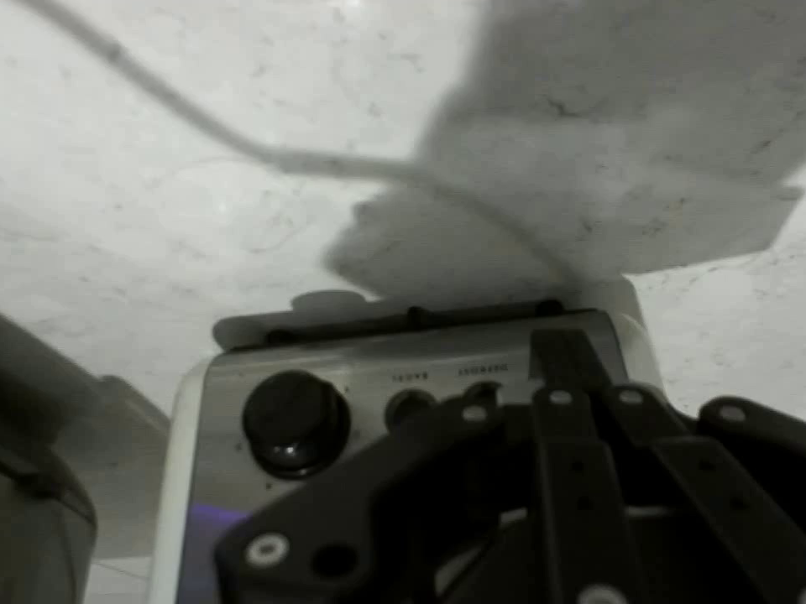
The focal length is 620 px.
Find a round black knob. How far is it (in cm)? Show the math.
Position in the image: (296, 418)
Edges: (247, 440), (347, 405)
Apparent span = √((347 − 247)² + (440 − 405)²) = 106 px
Physical span ≈ 3.0 cm
Distance from the camera = focal length × physical span ÷ apparent span = 620 × 3.0 ÷ 106 = 17.5 cm
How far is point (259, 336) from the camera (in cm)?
24.2
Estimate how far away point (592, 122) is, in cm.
15.8
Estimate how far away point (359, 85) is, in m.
0.14
